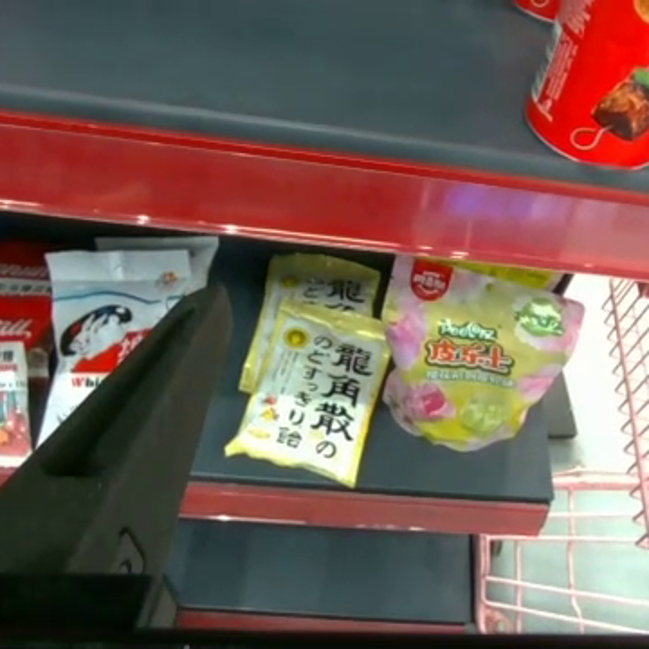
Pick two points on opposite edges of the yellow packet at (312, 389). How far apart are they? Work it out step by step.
Real size: about 12.0 cm
Endpoints: (262, 376), (373, 406)
Apparent size = sqrt((373 - 262)^2 + (406 - 376)^2) = 115 px
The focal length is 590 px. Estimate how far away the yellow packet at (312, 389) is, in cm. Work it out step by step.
Depth = focal length * real size / apparent size = 590 * 12.0 / 115 = 61.6 cm
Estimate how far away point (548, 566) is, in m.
1.001
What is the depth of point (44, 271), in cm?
67.7
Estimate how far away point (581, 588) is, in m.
1.011
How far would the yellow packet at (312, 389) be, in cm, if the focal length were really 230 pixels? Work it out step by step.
Depth = focal length * real size / apparent size = 230 * 12.0 / 115 = 24.0 cm
